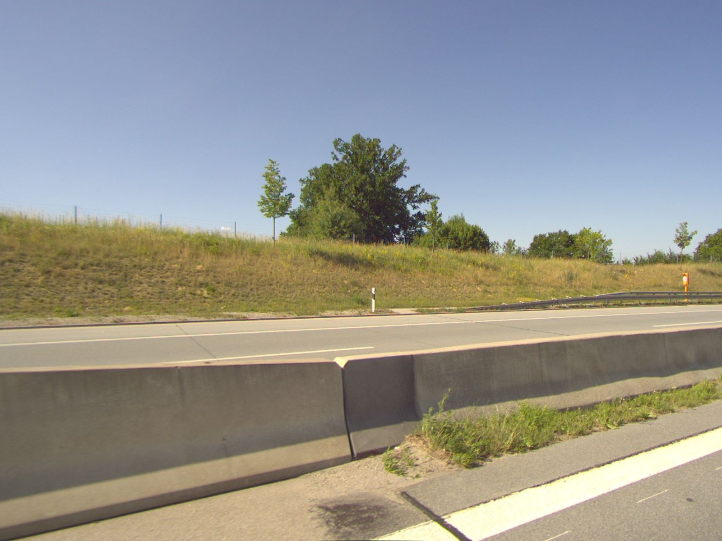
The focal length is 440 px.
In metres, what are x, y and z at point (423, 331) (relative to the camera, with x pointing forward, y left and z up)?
(12.69, -1.79, -1.68)

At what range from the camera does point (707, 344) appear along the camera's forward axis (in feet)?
22.2

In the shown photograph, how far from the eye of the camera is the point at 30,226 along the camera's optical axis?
67.0ft

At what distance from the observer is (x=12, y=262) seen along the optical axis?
57.9 ft

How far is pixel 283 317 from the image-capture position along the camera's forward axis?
15.4 m

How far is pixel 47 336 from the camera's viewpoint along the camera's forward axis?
10.5 metres

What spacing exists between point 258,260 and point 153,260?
493cm

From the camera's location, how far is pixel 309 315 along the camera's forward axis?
1629 centimetres

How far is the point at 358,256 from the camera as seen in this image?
2682 cm

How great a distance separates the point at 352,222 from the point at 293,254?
30.6m

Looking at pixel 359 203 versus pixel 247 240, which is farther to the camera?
pixel 359 203

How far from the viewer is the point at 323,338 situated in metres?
11.0

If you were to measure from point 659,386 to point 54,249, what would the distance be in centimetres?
2161

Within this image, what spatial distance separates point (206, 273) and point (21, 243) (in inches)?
291

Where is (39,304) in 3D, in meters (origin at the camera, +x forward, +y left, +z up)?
(15.87, 11.23, -1.16)

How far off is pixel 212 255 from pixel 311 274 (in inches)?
197

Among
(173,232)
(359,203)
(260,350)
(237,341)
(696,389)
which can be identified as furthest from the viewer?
(359,203)

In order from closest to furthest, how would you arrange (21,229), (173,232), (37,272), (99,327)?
1. (99,327)
2. (37,272)
3. (21,229)
4. (173,232)

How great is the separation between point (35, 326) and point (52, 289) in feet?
17.7

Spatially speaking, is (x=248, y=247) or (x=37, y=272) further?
(x=248, y=247)

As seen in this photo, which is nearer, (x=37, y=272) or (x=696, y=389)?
(x=696, y=389)

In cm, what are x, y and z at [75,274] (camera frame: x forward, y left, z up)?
(1804, 1136, -16)

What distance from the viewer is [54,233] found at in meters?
20.7
